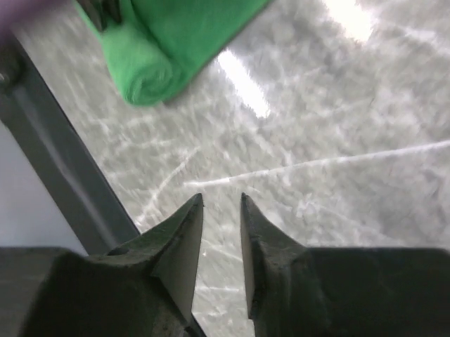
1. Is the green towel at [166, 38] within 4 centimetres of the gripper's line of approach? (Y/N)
N.
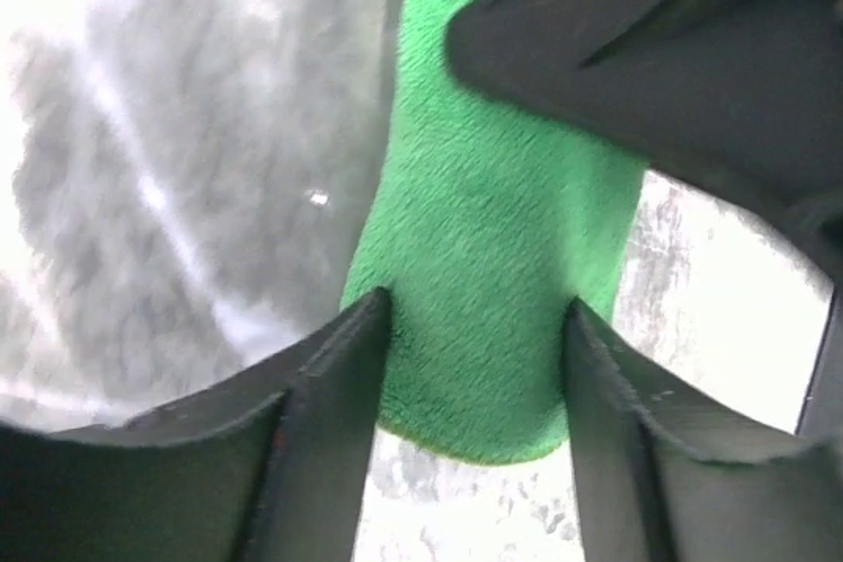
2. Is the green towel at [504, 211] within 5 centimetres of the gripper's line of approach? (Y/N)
Y.
